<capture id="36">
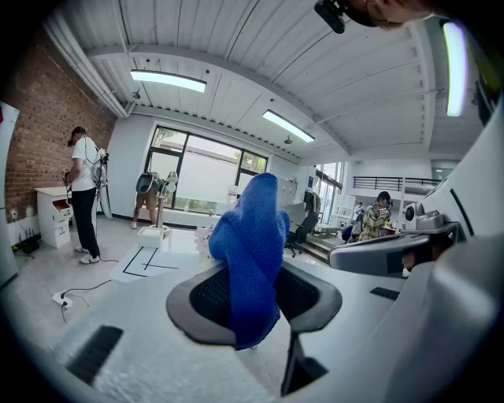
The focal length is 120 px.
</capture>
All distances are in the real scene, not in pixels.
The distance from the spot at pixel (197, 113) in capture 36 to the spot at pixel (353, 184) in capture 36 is 10.0 metres.
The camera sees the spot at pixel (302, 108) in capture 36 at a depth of 1.6 metres.
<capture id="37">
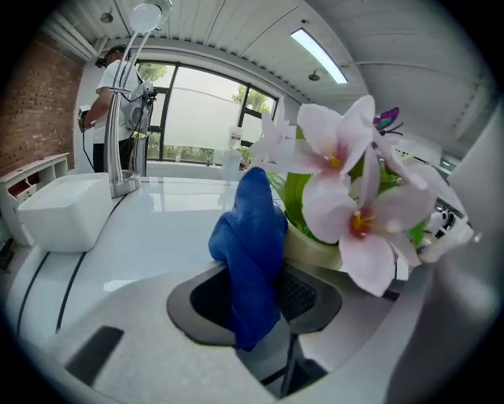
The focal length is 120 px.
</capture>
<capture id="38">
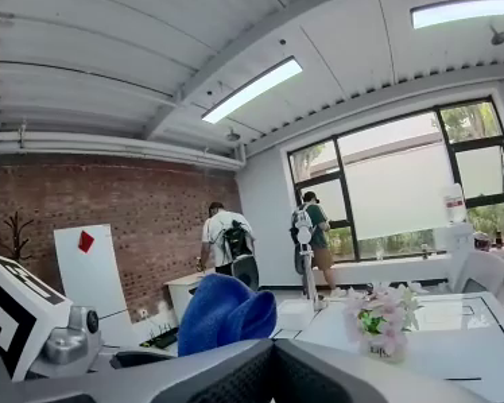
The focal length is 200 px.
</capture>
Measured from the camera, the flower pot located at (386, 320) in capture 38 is 0.3 metres away.
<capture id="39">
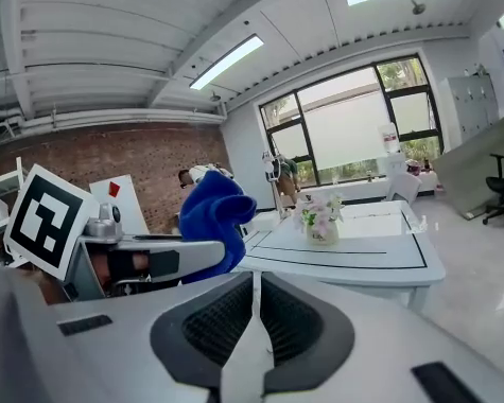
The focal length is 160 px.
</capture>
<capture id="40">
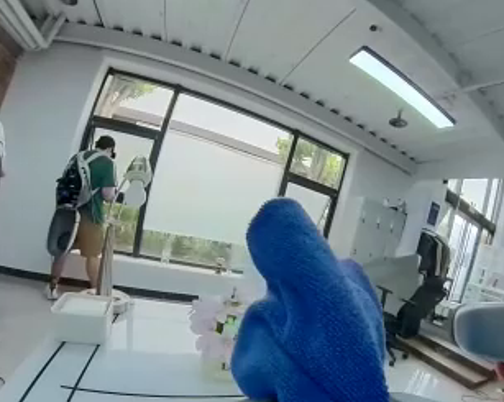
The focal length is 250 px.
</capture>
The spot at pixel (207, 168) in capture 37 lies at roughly 2.5 metres from the camera.
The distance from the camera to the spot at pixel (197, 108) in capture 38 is 2.7 metres.
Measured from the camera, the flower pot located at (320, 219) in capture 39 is 0.5 metres away.
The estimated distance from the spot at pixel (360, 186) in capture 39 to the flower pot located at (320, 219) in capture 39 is 2.8 metres.
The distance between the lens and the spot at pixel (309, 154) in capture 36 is 3.7 metres.
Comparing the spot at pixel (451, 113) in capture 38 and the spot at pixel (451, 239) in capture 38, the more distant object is the spot at pixel (451, 113) in capture 38.
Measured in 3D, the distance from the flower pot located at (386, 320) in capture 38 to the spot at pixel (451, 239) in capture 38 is 2.5 metres.
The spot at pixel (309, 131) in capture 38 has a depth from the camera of 3.4 metres.
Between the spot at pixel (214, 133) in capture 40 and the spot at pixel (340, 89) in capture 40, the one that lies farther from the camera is the spot at pixel (214, 133) in capture 40.
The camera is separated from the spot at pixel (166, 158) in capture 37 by 2.2 metres.
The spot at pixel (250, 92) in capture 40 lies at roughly 3.3 metres from the camera.
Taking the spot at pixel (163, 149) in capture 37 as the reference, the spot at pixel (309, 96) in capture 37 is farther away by 0.4 metres.
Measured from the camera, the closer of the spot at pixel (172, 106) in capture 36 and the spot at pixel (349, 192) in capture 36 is the spot at pixel (172, 106) in capture 36.
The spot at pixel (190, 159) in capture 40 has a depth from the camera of 3.4 metres.
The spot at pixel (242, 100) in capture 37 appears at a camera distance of 2.4 metres.
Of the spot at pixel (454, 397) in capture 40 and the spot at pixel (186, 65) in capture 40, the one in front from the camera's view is the spot at pixel (454, 397) in capture 40.
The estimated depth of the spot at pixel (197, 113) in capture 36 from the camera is 2.4 metres.
